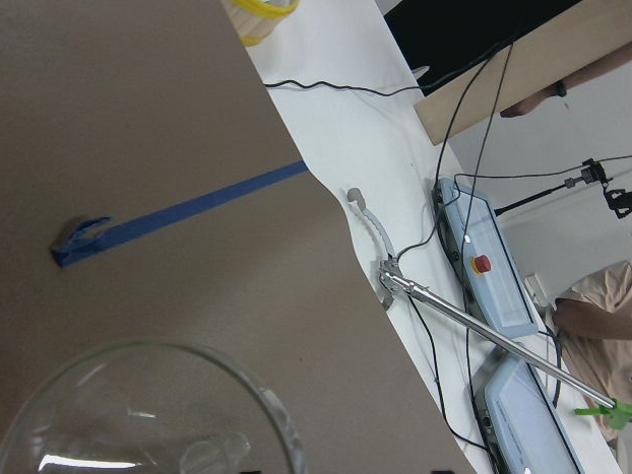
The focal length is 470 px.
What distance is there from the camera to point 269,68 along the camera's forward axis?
609 mm

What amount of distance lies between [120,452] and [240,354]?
8.5cm

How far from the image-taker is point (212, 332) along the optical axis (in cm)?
26.6

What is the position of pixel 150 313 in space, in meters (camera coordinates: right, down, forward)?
(-0.085, 0.039, 0.242)

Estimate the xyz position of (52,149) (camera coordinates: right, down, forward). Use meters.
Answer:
(-0.132, -0.044, 0.236)

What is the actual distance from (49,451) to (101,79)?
0.20m

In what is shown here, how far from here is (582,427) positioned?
964 millimetres

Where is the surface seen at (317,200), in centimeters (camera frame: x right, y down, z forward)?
(0.1, -3.0, 38.5)

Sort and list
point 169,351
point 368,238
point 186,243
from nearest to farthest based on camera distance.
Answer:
1. point 169,351
2. point 186,243
3. point 368,238

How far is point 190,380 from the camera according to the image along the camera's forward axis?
0.24 m

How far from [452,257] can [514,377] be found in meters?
0.21

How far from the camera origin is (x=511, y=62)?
2.689ft

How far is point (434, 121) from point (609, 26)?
0.31m

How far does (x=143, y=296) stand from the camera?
9.55 inches

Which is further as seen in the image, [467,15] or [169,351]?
[467,15]

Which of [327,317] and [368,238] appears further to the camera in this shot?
[368,238]

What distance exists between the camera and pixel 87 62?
0.888 feet

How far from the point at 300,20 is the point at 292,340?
56.9 cm

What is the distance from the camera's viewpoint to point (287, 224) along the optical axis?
1.134 ft

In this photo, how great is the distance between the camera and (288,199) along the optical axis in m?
0.36

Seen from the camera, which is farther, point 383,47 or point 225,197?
point 383,47

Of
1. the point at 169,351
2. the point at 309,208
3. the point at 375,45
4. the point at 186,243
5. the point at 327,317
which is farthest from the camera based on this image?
the point at 375,45

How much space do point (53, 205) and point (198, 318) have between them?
9.3 centimetres
